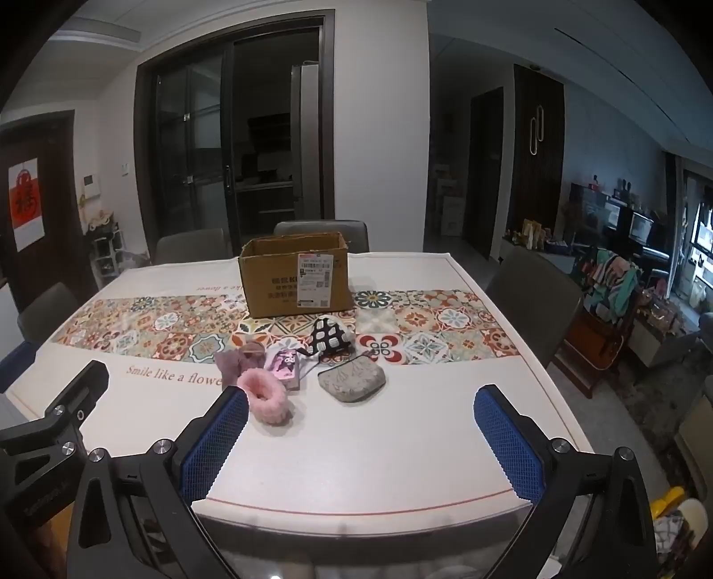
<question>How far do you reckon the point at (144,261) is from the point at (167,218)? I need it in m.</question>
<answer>Straight-line distance, the point at (144,261) to the point at (167,218): 0.39 meters.</answer>
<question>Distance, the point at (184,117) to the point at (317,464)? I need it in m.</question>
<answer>A straight line from the point at (184,117) to the point at (317,464) would be 2.21 meters long.</answer>
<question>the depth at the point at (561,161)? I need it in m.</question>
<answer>Looking through the camera, the point at (561,161) is about 1.99 meters away.</answer>
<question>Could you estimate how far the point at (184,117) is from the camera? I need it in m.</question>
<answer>In this image, the depth of the point at (184,117) is roughly 1.31 meters.</answer>
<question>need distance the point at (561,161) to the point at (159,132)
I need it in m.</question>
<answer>The Euclidean distance from the point at (561,161) to the point at (159,132) measures 3.68 meters.</answer>
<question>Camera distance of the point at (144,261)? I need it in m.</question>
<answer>The camera depth at the point at (144,261) is 1.67 meters.</answer>
